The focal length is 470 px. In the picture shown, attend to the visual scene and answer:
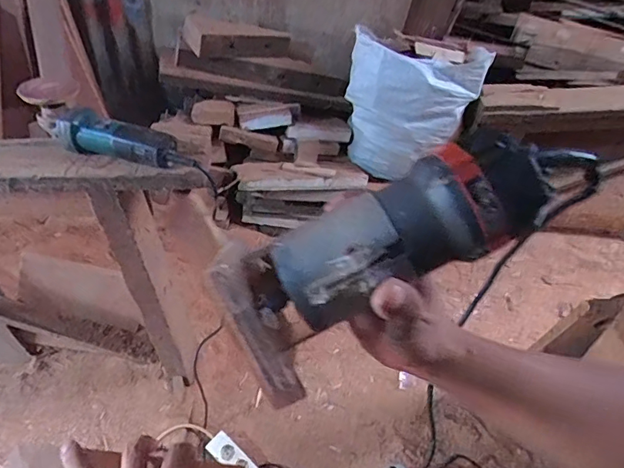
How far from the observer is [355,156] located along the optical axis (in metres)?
1.630

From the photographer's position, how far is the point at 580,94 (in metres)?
1.290

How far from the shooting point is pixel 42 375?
1289 mm

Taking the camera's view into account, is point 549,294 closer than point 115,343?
No

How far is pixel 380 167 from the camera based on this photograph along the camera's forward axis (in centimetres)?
156.4

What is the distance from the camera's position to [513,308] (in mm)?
1659

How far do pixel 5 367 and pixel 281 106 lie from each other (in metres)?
1.132

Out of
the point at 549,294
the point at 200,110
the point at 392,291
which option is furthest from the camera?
the point at 549,294

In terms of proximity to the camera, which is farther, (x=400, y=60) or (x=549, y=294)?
(x=549, y=294)

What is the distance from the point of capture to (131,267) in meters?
0.964

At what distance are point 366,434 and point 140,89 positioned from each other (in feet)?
4.274

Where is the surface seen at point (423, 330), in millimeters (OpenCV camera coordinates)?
(76, 66, 319)

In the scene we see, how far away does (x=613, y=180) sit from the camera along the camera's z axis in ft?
4.742

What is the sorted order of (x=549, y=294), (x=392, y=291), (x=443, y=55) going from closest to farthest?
1. (x=392, y=291)
2. (x=443, y=55)
3. (x=549, y=294)

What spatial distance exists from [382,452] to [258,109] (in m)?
1.114

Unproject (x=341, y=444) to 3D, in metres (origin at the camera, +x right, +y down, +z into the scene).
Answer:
(0.084, 0.599, 1.331)

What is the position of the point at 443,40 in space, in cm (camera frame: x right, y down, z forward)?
(36.9, -54.4, 131.5)

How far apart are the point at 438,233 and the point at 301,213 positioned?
1384mm

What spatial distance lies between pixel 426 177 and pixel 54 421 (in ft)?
4.488

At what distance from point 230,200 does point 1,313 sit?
0.735 m

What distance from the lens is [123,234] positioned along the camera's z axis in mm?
898

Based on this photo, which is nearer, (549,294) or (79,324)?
(79,324)

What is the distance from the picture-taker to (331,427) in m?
1.359
